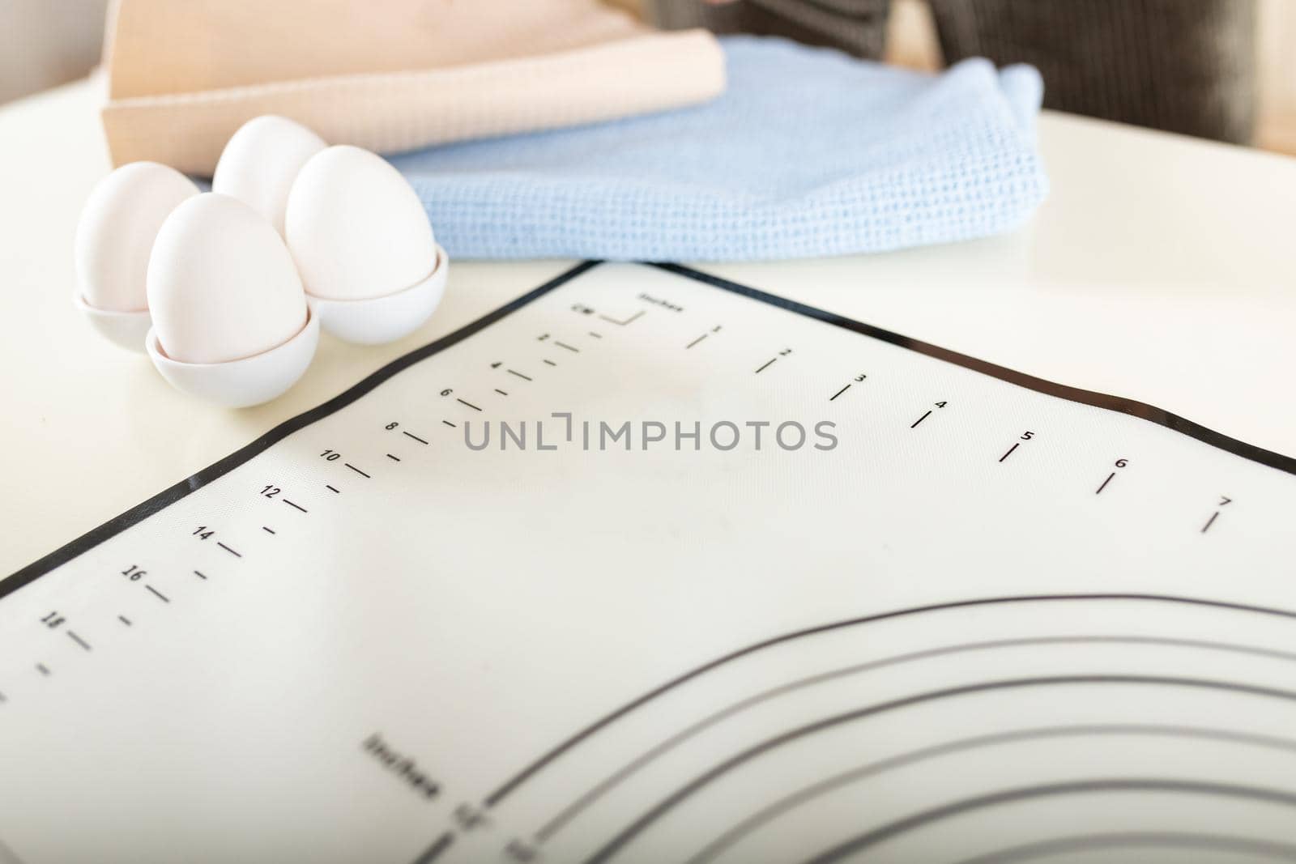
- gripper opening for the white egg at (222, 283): 4cm.
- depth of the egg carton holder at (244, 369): 35cm.
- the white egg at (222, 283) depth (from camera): 34cm.
